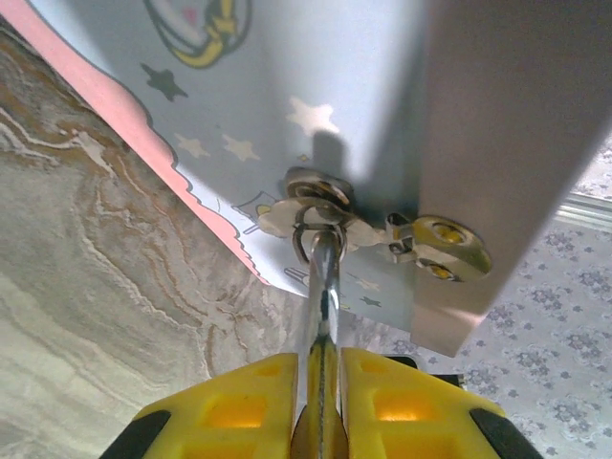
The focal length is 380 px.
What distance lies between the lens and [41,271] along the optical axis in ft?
0.239

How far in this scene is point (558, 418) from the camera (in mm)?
571

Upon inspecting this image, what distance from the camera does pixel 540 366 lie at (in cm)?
60.8

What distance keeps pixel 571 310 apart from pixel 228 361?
68.8 cm

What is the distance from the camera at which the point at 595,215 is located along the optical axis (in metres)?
0.685

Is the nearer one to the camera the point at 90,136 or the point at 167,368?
the point at 90,136

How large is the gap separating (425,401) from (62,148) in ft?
0.270

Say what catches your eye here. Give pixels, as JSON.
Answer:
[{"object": "metal hasp", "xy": [320, 215]}]

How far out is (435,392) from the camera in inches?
2.70

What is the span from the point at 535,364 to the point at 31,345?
71.2 centimetres

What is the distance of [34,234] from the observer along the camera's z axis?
0.229ft

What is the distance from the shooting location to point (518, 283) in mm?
676

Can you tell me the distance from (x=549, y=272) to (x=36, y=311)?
0.775 metres

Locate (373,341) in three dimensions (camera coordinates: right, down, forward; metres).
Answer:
(0.080, 0.142, 0.477)

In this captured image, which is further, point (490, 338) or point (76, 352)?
point (490, 338)

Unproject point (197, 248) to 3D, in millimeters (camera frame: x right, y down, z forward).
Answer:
(-34, 5, 114)

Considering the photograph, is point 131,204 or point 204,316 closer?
point 131,204

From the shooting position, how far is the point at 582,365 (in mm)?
596
